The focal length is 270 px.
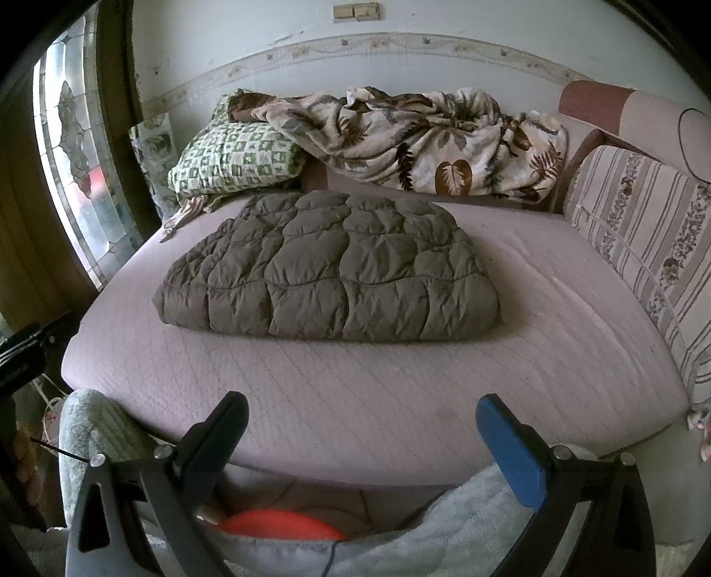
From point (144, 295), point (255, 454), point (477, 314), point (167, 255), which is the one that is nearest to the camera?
point (255, 454)

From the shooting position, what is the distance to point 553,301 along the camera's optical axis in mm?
423

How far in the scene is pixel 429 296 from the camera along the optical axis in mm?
329

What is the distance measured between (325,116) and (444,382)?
0.788m

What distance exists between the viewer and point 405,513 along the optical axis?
474 millimetres

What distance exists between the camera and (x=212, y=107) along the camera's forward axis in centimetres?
77.1

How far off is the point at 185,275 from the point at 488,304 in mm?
442

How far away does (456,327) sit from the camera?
0.332m

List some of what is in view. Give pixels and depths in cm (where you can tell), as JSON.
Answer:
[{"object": "green checked pillow", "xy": [236, 156], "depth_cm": 65.0}, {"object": "pale pink mattress", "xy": [556, 320], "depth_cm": 38.9}, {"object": "leaf-print blanket", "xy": [427, 142], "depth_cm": 66.3}, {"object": "striped cushion", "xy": [645, 240]}, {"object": "olive-grey quilted puffer garment", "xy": [333, 271], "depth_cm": 34.0}]

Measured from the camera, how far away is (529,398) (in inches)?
11.90

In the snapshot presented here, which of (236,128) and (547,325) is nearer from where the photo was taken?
(547,325)

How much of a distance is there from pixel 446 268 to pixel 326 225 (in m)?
0.184

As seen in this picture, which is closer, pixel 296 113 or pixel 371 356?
pixel 371 356

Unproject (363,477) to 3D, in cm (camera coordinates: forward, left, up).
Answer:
(26.3, -0.4, -18.3)

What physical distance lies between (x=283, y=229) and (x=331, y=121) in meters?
0.496

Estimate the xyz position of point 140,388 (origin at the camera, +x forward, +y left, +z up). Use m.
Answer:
(0.333, 0.365, -0.128)

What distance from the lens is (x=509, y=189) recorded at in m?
0.655

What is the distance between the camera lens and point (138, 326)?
431 mm
